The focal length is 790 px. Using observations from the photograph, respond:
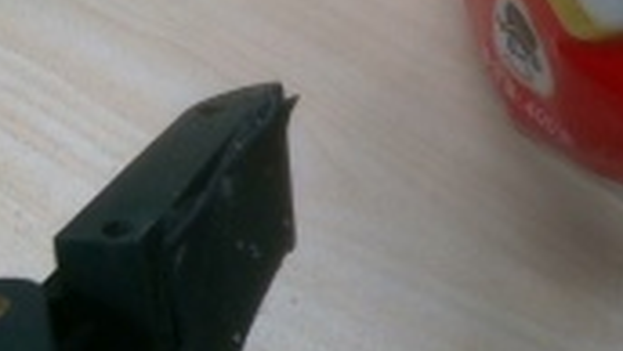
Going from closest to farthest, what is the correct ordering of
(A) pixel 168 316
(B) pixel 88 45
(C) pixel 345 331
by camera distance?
(A) pixel 168 316 → (C) pixel 345 331 → (B) pixel 88 45

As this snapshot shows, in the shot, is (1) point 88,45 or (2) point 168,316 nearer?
(2) point 168,316

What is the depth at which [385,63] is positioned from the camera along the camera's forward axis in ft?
0.643

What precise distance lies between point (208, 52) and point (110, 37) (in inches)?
0.96

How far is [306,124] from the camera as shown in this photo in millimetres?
188

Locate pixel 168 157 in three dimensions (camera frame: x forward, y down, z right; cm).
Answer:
(7.5, -0.2, -1.2)

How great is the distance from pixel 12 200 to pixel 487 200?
0.325 ft

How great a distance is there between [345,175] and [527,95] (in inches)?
1.74

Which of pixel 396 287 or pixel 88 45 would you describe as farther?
pixel 88 45

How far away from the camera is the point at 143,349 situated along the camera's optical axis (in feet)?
0.213

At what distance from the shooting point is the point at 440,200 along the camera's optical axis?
0.174m

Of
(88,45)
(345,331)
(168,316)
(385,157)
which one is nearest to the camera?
(168,316)

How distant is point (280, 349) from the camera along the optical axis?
15.9 centimetres

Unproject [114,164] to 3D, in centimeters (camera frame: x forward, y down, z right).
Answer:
(18.5, -0.3, -4.1)

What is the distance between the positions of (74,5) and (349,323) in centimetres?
11.2

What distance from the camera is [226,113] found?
0.264 feet

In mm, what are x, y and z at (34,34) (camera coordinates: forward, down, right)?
(209, -35, -66)

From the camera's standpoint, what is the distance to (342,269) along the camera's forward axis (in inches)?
6.56

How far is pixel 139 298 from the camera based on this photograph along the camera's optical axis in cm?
6.4

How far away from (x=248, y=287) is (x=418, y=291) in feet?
0.283

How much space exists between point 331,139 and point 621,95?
0.072m

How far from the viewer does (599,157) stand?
0.534ft
